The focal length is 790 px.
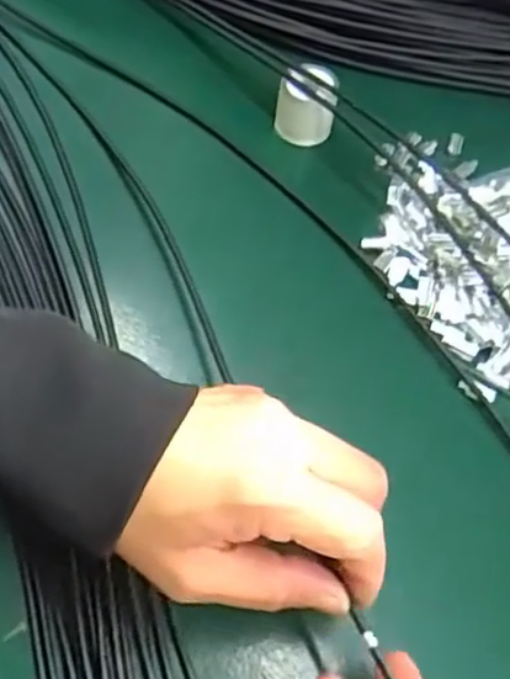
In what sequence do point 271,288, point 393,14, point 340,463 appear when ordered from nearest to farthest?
point 340,463
point 271,288
point 393,14

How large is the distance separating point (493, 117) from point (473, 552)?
273 millimetres

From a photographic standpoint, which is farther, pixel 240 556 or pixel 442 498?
pixel 442 498

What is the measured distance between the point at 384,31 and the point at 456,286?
0.188 meters

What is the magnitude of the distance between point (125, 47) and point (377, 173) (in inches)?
7.74

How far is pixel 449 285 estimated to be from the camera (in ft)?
1.375

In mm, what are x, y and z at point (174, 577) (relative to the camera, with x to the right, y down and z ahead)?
(-28, 81, 277)

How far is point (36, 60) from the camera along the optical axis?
47.4 cm

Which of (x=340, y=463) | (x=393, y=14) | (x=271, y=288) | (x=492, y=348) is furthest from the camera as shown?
(x=393, y=14)

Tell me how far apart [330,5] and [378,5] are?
3.1cm

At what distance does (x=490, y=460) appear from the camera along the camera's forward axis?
494mm

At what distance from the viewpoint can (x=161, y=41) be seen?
51.0cm

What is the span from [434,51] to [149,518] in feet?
1.191

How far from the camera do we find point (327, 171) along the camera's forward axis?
18.24 inches

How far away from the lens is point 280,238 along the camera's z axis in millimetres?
445

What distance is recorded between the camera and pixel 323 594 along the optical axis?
29.0 centimetres

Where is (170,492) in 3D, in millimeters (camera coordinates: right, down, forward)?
(-28, 50, 266)

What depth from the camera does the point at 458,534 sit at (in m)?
0.517

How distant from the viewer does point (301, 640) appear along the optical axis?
14.41 inches

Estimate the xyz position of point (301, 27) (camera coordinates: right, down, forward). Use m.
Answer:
(0.030, -0.199, 0.489)

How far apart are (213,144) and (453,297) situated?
164 millimetres

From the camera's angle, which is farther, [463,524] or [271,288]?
[463,524]

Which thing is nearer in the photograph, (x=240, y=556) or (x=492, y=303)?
(x=240, y=556)
